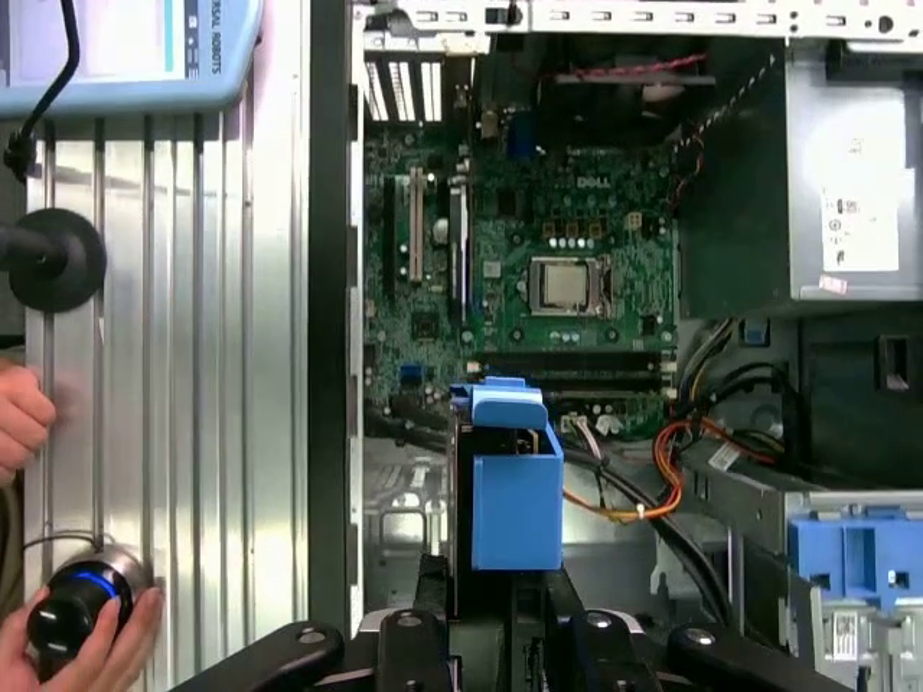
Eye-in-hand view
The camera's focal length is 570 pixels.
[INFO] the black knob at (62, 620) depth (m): 0.396
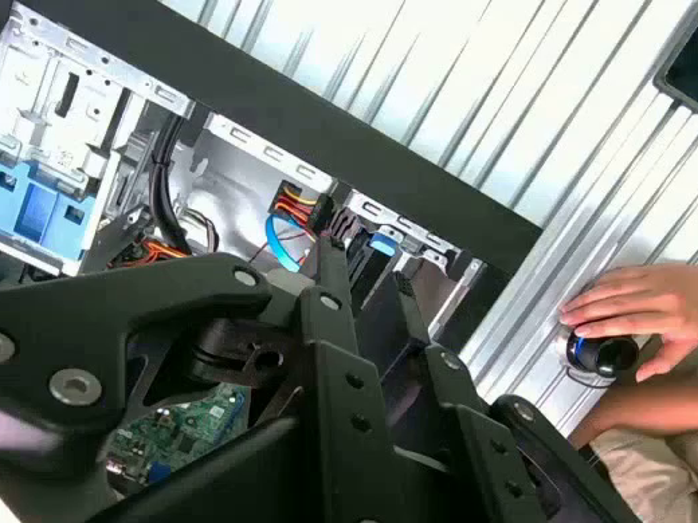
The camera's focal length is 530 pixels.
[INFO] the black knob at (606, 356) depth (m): 0.370
